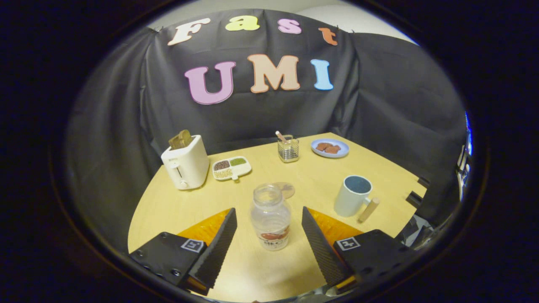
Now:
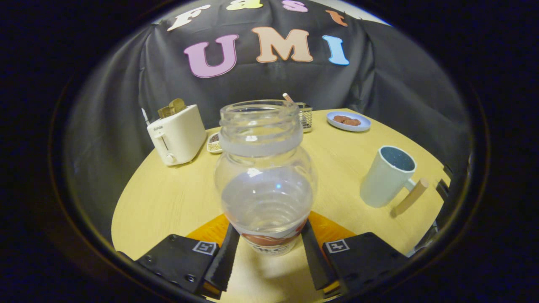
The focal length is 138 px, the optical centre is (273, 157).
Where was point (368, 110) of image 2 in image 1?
[350, 131]
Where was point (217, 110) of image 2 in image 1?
[215, 135]
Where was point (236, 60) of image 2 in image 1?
[233, 89]
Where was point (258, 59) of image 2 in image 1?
[252, 89]
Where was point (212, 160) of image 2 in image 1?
[219, 185]
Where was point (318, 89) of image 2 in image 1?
[305, 115]
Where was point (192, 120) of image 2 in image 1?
[199, 151]
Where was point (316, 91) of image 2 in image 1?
[302, 117]
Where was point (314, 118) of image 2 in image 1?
[300, 146]
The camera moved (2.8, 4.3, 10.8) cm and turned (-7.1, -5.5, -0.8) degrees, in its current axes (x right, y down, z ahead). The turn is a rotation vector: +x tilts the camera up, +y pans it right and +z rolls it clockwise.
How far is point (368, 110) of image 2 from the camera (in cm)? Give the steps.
In image 1: (350, 131)
Lens distortion: too large to triangulate
Depth ≈ 85.0 cm
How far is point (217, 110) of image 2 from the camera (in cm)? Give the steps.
In image 1: (215, 135)
Lens distortion: too large to triangulate
Depth ≈ 63.8 cm
